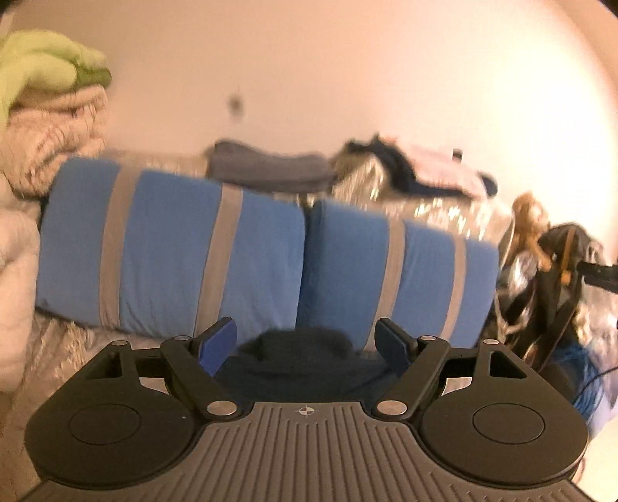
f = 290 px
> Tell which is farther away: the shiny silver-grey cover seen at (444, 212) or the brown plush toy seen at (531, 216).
the brown plush toy
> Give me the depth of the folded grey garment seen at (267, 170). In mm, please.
638 mm
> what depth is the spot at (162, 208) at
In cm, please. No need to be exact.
45 cm
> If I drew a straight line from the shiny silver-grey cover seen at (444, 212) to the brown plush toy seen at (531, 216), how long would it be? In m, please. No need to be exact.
0.51 m
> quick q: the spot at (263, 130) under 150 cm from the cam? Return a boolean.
true
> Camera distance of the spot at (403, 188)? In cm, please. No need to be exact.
68 cm
